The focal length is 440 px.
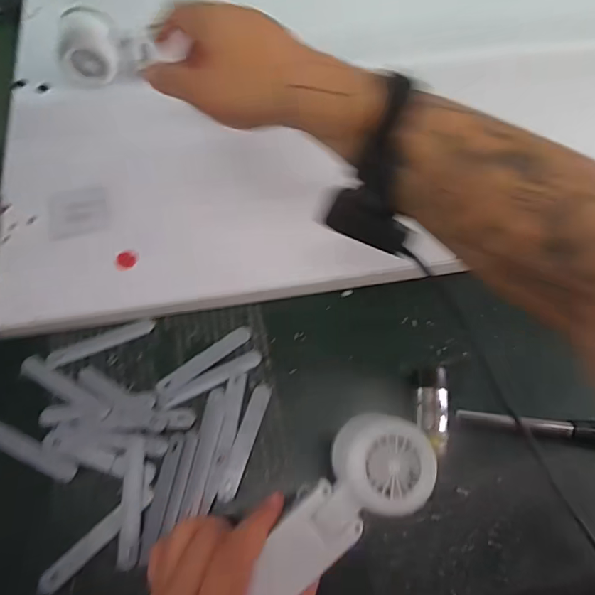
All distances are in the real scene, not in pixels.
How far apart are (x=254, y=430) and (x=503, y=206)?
25.4 centimetres

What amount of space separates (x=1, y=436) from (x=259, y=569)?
0.817 ft

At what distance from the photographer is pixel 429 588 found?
324 mm

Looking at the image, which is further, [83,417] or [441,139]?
[83,417]

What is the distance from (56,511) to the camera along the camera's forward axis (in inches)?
13.50

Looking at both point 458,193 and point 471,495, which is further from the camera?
point 471,495

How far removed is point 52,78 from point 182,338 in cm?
35.4

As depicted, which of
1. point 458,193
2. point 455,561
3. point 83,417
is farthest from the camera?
point 83,417

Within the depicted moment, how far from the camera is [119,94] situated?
0.50 meters

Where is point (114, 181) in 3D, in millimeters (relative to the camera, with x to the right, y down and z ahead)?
(-185, -117, 451)

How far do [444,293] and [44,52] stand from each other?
1.756 ft

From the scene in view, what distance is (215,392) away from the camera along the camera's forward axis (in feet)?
1.26

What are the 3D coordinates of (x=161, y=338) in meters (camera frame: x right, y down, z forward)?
(-0.126, 0.038, 0.408)

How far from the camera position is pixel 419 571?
0.33 meters

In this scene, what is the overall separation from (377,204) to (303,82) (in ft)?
0.30

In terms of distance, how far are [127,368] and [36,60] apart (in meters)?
0.39

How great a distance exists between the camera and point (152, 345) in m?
0.41

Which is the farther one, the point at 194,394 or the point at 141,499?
the point at 194,394

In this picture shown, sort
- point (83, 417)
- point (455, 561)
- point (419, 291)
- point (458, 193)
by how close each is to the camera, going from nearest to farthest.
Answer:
point (458, 193) → point (455, 561) → point (83, 417) → point (419, 291)

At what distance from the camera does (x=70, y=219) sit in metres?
0.42

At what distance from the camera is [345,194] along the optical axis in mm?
312

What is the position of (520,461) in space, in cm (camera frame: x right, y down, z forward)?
(18.2, 13.4, 35.7)

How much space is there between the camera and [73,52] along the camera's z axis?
1.571 ft
